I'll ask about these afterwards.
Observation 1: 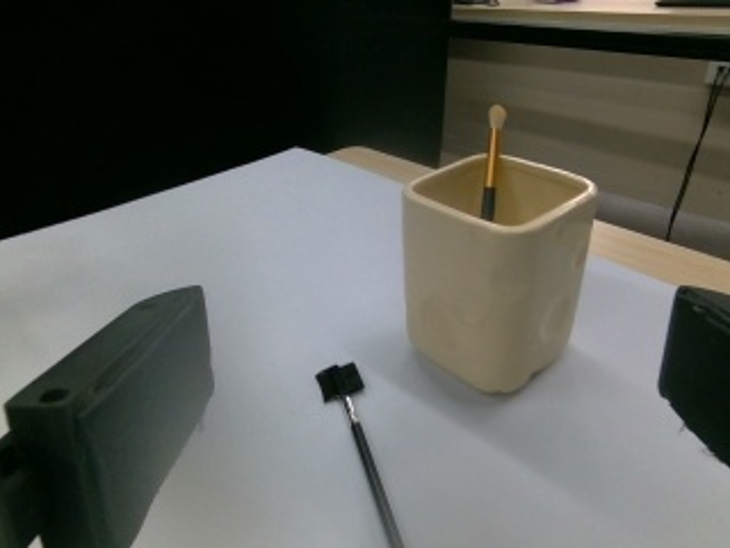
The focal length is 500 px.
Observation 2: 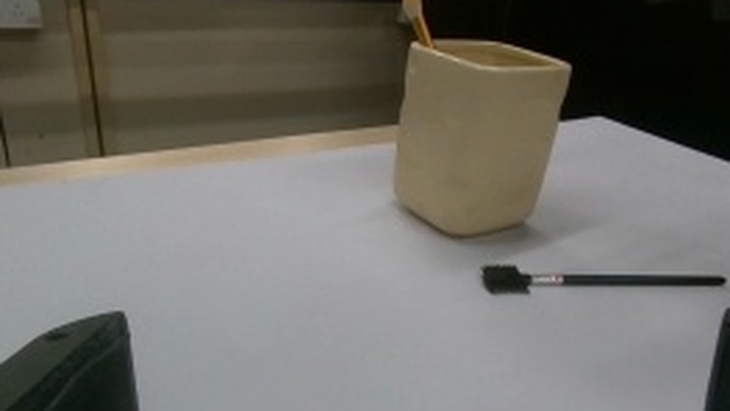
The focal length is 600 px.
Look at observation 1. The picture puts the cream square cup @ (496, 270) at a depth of 23 centimeters.
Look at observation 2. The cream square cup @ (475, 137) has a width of 10 centimeters.
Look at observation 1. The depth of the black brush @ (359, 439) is 26 centimeters.
